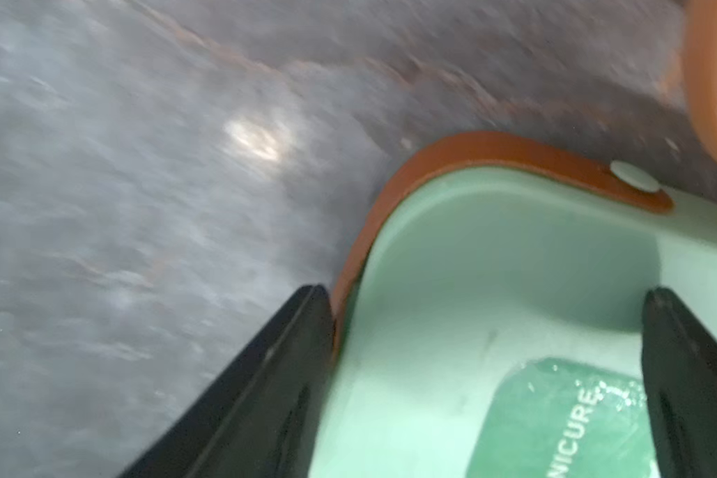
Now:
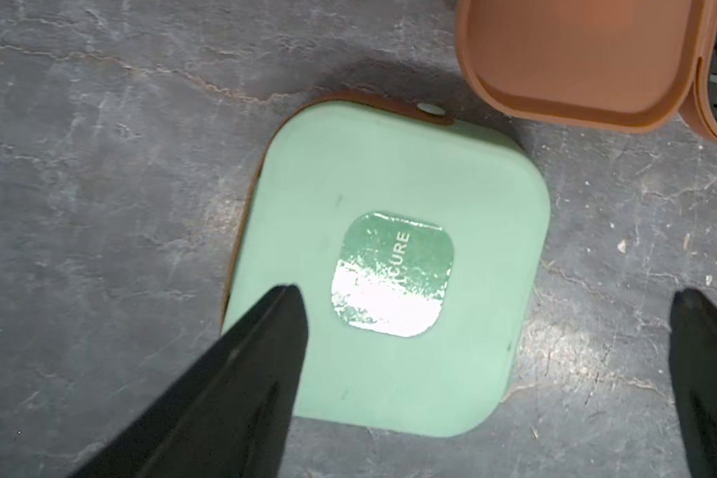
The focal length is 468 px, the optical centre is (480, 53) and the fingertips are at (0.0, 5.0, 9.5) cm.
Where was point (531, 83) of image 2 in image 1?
out of view
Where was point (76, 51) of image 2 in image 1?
out of view
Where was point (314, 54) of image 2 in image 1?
[368, 2]
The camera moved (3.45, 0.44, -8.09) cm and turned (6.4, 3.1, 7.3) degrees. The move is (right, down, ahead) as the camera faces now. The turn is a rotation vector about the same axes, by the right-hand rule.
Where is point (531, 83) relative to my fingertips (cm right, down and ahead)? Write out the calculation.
Same point in image 1: out of view, so can't triangulate
Depth ≈ 17.4 cm
Right of the camera = (x − centre x) × depth / focal length = (531 − 480) × 17.4 / 468 = 1.9 cm
Down from the camera = (y − centre y) × depth / focal length = (83 − 53) × 17.4 / 468 = 1.1 cm
Offset = (right, down, depth) − fingertips = (1.9, 1.1, 17.4) − (0.0, 5.0, 9.5) = (1.9, -3.9, 7.9) cm
If I closed now, would that point be between the fingertips? no
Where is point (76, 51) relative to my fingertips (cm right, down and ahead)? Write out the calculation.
Same point in image 1: out of view, so can't triangulate
Depth ≈ 17.5 cm
Right of the camera = (x − centre x) × depth / focal length = (76 − 480) × 17.5 / 468 = -15.1 cm
Down from the camera = (y − centre y) × depth / focal length = (51 − 53) × 17.5 / 468 = -0.1 cm
Offset = (right, down, depth) − fingertips = (-15.1, -0.1, 17.5) − (0.0, 5.0, 9.5) = (-15.1, -5.1, 8.0) cm
If I closed now, would that point be between the fingertips? no
